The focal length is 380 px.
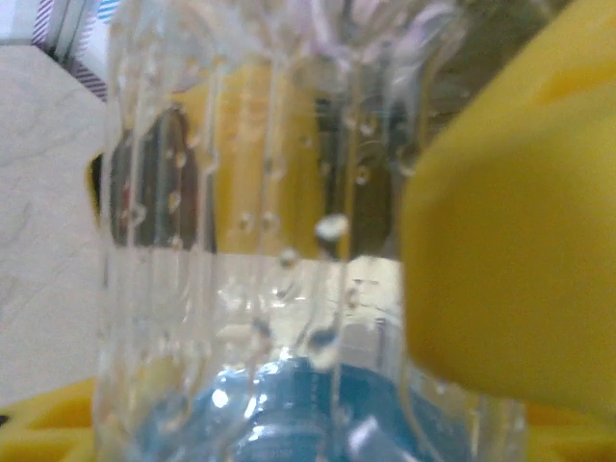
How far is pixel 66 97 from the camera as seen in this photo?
1.788 feet

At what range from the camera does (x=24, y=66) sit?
53.2 centimetres

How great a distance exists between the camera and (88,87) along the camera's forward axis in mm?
626

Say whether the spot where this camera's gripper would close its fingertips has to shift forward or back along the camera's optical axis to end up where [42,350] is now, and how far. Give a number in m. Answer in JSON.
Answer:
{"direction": "forward", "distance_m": 0.219}

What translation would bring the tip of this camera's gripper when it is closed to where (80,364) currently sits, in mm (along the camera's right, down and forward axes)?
(-192, 79, 230)

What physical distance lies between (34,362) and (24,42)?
529 mm

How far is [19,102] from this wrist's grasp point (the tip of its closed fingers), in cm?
57.0

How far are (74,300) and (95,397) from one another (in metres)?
0.34

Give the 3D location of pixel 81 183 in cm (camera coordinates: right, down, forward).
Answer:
(-26.9, -5.9, 45.5)

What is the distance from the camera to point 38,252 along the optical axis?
366 millimetres

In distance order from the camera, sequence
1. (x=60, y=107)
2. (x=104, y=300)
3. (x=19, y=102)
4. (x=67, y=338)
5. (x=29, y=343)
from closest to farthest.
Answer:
(x=29, y=343)
(x=67, y=338)
(x=104, y=300)
(x=19, y=102)
(x=60, y=107)

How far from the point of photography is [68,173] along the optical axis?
45.4 cm

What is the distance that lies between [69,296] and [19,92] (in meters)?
0.32

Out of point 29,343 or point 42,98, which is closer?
point 29,343

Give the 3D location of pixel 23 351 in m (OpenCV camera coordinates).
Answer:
(-0.227, 0.097, 0.304)

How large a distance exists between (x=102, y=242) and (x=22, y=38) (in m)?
0.40

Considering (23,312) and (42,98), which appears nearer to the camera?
(23,312)

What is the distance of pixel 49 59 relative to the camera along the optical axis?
0.58m

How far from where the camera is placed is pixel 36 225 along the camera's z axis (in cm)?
38.3

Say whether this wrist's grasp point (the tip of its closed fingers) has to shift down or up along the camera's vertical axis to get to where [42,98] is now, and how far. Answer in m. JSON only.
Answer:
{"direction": "up", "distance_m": 0.218}

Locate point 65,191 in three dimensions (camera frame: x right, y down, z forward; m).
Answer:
(-0.274, -0.048, 0.434)

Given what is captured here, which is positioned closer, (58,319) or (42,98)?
(58,319)

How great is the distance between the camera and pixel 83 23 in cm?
60.4

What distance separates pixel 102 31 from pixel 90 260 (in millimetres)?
435

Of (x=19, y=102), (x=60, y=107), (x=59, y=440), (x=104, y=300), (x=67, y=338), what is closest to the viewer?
(x=59, y=440)

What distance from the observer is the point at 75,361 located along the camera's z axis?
1.057ft

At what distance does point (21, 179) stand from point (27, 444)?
45.1cm
